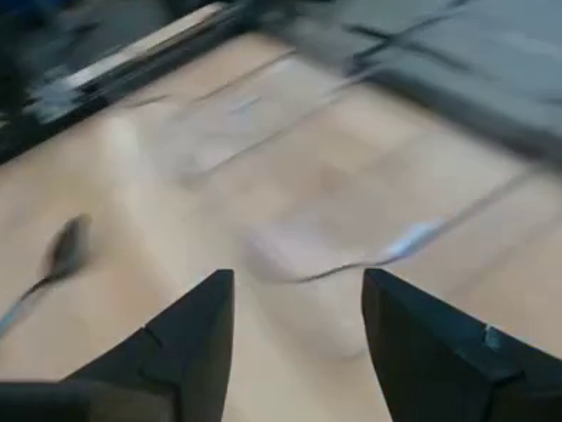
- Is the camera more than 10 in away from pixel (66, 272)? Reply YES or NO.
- YES.
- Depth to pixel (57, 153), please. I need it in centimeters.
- ~57.8 cm.
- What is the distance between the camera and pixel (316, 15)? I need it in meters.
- ~0.645 m.
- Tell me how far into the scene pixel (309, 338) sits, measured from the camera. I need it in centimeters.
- ~32.0 cm.
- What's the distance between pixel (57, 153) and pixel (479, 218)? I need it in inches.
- ~19.5 in.
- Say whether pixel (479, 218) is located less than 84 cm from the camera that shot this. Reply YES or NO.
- YES.
